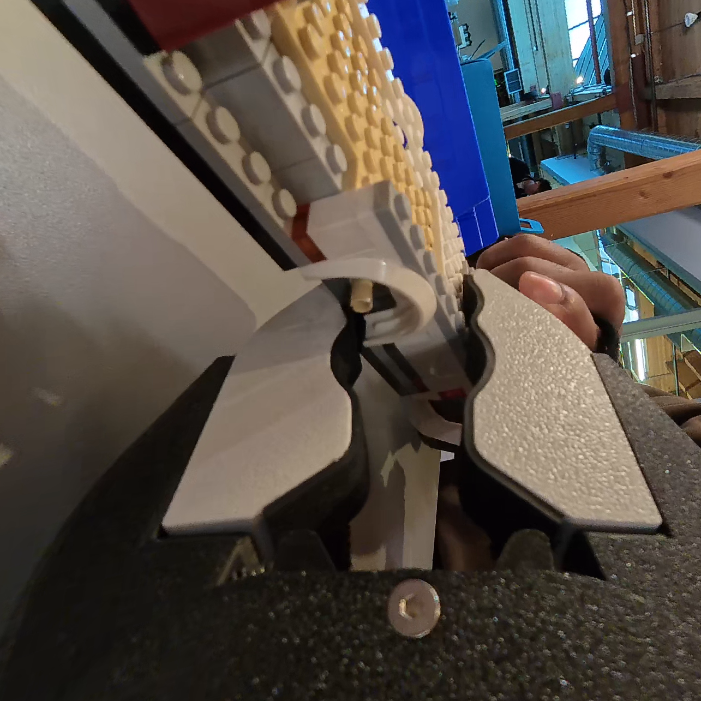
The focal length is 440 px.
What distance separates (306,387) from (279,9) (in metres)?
0.063

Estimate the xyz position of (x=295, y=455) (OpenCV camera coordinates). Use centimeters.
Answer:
(-0.8, 1.6, 7.6)

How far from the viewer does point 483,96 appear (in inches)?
33.42

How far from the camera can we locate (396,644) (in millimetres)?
50

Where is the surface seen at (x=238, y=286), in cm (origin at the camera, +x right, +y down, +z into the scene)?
(-4.2, -2.7, 17.9)

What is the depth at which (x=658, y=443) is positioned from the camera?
0.225 ft

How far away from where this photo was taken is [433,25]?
390mm

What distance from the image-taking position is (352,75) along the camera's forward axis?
0.290 ft

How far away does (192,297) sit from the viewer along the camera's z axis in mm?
154

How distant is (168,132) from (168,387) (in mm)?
91

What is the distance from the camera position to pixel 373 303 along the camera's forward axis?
0.317ft

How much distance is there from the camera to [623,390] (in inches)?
3.09

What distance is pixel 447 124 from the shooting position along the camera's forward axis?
398 millimetres

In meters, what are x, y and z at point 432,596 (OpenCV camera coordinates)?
(0.010, 0.028, 0.053)
